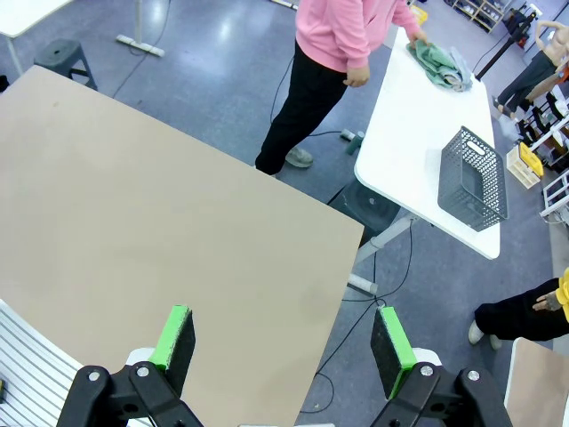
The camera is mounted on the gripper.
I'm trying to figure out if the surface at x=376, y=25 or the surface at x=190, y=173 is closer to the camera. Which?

the surface at x=190, y=173

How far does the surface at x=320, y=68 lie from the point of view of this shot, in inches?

41.6 inches

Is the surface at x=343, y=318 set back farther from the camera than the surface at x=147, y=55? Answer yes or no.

no

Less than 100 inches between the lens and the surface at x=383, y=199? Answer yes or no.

yes

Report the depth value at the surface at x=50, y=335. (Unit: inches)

19.8 inches

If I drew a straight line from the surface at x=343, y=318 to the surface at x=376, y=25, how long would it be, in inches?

54.2 inches

